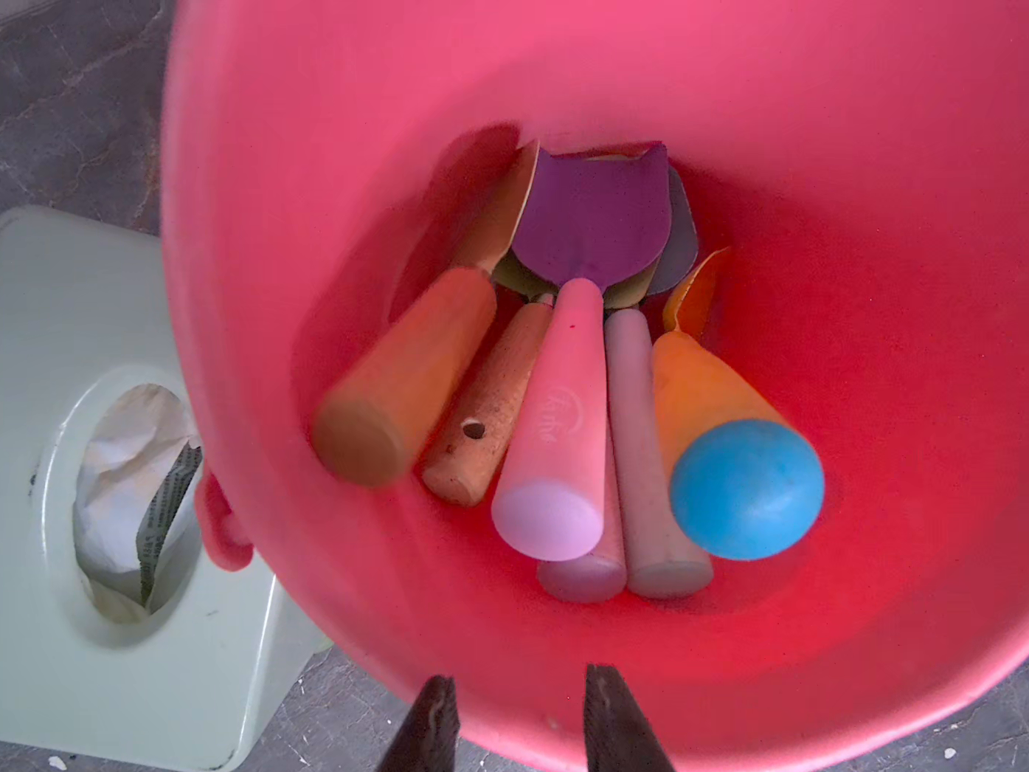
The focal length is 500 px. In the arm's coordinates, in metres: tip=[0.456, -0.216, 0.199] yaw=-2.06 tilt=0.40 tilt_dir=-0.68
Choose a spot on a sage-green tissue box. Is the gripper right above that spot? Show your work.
Sage-green tissue box: pixel (44, 499)
Where the gripper would land: (518, 677)
Offset right in the image ≈ -0.154 m
Offset up in the image ≈ 0.022 m
Image right, in the arm's axes = (cos(yaw), sin(yaw)) = (cos(-2.06), sin(-2.06)) = (-0.470, -0.883)
Image up, in the arm's axes = (-sin(yaw), cos(yaw)) = (0.883, -0.470)
Move = offset right * image right + offset up * image up = -0.154 * (-0.470, -0.883) + 0.022 * (0.883, -0.470) = (0.092, 0.126) m
Target = tip + move = (0.456, -0.216) + (0.092, 0.126) = (0.548, -0.090) m
Length of the move = sqrt(0.092^2 + 0.126^2) = 0.156 m
Lined up (within 0.02 m)? 0.156 >= 0.02, so no
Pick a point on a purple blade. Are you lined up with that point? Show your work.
Purple blade: pixel (593, 221)
Where the gripper would land: (518, 677)
Offset right in the image ≈ 0.033 m
Offset up in the image ≈ 0.109 m
Image right, in the arm's axes = (cos(yaw), sin(yaw)) = (cos(-2.06), sin(-2.06)) = (-0.470, -0.883)
Image up, in the arm's axes = (-sin(yaw), cos(yaw)) = (0.883, -0.470)
Move = offset right * image right + offset up * image up = 0.033 * (-0.470, -0.883) + 0.109 * (0.883, -0.470) = (0.081, -0.080) m
Target = tip + move = (0.456, -0.216) + (0.081, -0.080) = (0.537, -0.296) m
Length of the move = sqrt(0.081^2 + (-0.080)^2) = 0.114 m
Lined up (within 0.02 m)? 0.114 >= 0.02, so no
